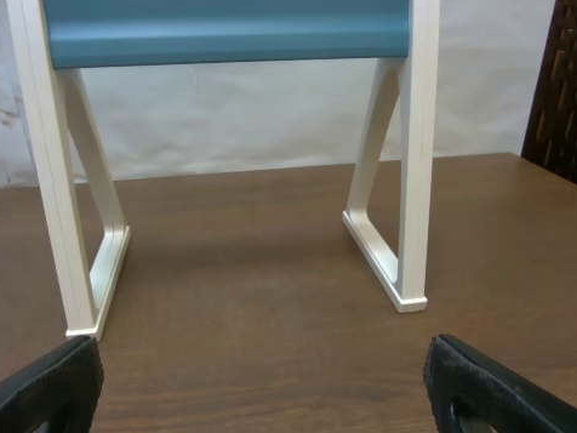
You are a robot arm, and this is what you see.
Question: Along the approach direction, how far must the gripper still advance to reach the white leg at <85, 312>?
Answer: About 172mm, forward only.

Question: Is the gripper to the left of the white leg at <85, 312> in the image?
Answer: no

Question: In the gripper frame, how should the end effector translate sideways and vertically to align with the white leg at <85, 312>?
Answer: Shift 147mm to the left and 146mm down.

